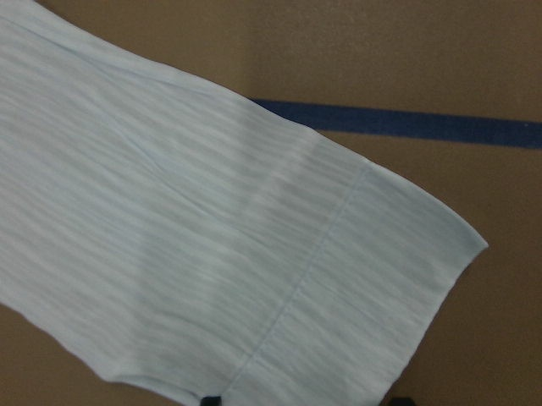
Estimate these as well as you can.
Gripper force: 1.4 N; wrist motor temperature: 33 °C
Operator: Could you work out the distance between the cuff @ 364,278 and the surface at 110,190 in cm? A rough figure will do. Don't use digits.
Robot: eleven centimetres
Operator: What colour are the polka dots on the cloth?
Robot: No polka dots; it has fine lines.
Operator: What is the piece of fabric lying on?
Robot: The fabric is lying on a brown surface with a dark blue stripe.
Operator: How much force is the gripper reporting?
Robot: The gripper is reporting a force of 1.4 N.
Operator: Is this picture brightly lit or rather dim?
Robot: The picture is rather dim.
